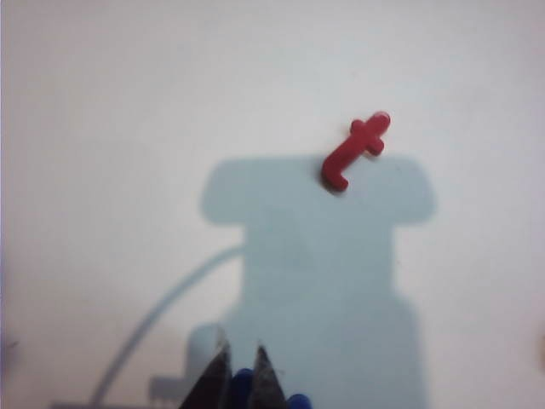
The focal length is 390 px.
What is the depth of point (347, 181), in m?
0.139
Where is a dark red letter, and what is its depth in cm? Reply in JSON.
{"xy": [354, 151], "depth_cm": 13.8}
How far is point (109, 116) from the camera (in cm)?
15.4
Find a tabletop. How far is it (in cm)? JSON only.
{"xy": [102, 128], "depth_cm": 15.3}
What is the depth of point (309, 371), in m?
0.134
